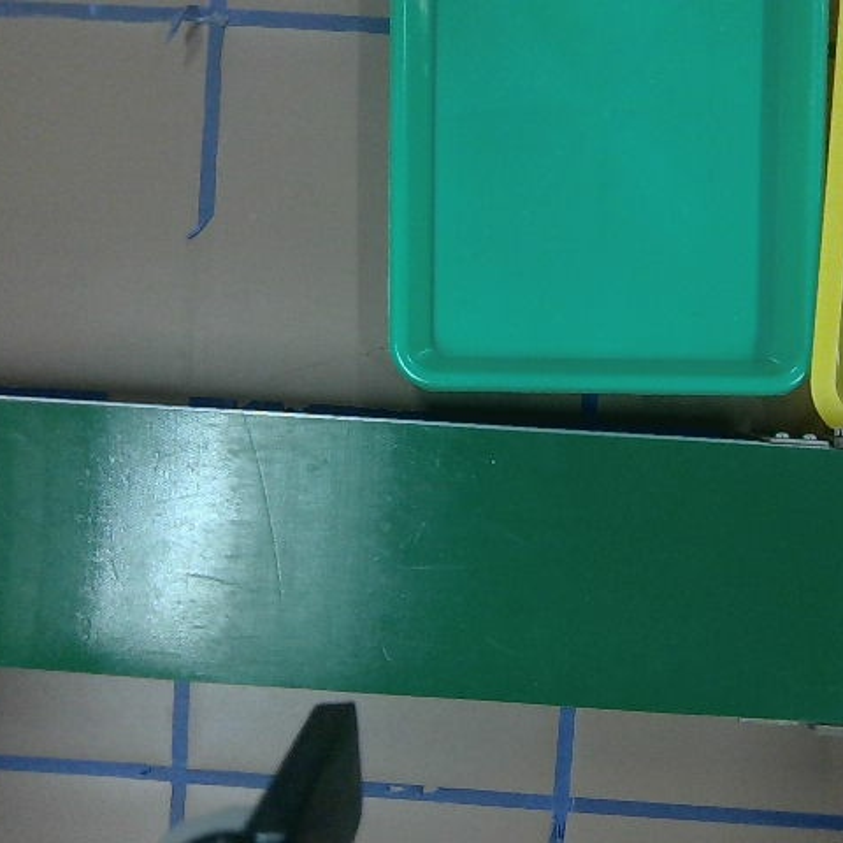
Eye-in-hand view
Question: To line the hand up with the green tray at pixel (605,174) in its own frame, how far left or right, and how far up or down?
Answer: right: 2.6 cm, up: 16.9 cm

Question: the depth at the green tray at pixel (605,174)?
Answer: about 49.7 cm

